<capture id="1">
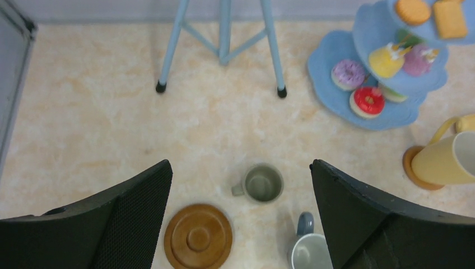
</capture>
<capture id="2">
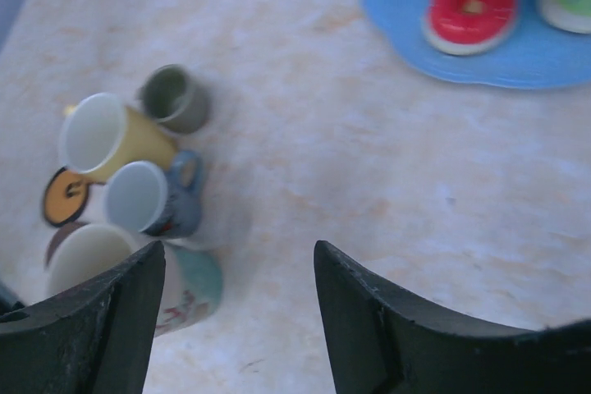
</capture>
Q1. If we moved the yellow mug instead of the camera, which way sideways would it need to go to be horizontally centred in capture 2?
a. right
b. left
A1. a.

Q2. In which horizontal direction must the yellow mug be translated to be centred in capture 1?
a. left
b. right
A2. a.

